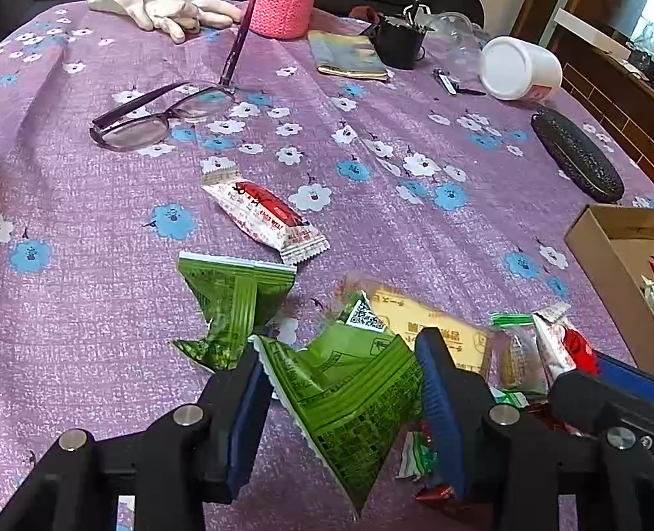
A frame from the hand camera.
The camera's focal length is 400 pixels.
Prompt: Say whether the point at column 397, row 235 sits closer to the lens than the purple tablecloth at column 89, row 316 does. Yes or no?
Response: no

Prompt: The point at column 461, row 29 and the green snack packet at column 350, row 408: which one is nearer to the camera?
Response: the green snack packet at column 350, row 408

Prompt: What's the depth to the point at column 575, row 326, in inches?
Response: 8.9 inches

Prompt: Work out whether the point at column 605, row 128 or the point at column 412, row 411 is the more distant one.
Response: the point at column 605, row 128

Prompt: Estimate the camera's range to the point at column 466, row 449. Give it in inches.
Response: 2.8 inches

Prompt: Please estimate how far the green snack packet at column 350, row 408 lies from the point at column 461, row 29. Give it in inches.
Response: 20.6 inches

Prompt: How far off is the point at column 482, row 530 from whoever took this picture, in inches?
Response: 5.5 inches

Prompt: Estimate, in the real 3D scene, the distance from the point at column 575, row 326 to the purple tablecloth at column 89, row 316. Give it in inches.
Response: 11.1 inches

